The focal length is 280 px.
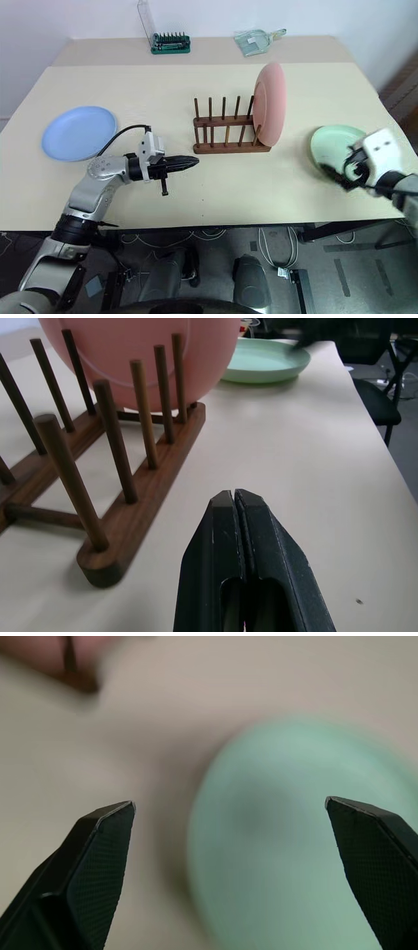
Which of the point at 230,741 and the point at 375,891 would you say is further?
the point at 230,741

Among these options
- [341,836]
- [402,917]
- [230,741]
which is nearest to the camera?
[402,917]

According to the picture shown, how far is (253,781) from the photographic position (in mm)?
191

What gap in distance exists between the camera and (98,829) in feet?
0.232

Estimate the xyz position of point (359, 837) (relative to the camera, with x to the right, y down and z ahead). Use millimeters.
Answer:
(45, 13, 82)

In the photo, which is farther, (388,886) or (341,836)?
(341,836)

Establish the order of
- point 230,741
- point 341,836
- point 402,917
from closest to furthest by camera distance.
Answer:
point 402,917 < point 341,836 < point 230,741

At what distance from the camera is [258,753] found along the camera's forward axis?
0.663 ft

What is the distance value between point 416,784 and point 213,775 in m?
0.170

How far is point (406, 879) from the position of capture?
0.063 metres

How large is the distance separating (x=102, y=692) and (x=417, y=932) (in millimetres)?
210

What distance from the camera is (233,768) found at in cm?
19.3

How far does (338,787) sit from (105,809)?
6.98 inches

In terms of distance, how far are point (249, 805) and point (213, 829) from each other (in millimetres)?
30

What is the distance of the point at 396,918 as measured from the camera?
0.218ft

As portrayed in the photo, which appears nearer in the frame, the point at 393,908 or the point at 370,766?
the point at 393,908

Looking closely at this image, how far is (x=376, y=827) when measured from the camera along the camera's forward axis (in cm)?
7.3

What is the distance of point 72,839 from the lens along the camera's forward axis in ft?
0.220

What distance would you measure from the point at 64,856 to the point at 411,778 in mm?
258

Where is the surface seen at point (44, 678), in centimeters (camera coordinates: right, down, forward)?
(-11.6, -8.1, 19.0)

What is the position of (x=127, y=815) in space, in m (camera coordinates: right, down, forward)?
(-0.028, 0.008, 0.095)

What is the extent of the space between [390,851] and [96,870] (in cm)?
7.3

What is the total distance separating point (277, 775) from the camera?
0.646ft
